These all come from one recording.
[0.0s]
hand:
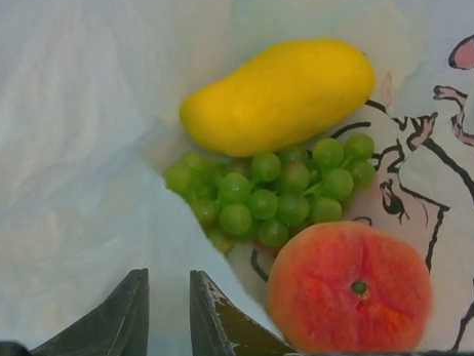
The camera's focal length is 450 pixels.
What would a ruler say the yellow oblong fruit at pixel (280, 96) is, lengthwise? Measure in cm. 11.7 centimetres
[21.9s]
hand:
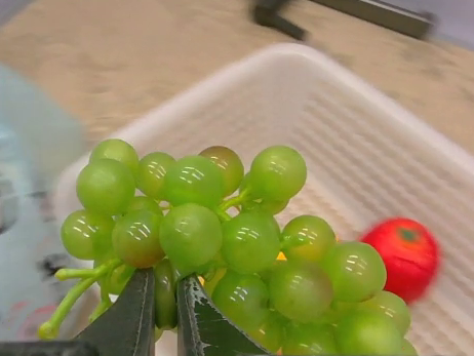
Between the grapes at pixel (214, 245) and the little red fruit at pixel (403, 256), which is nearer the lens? The grapes
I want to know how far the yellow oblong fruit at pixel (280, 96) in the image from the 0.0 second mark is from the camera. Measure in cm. 27.2 centimetres
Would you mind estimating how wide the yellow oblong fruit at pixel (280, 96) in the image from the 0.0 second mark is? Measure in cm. 6.7 centimetres
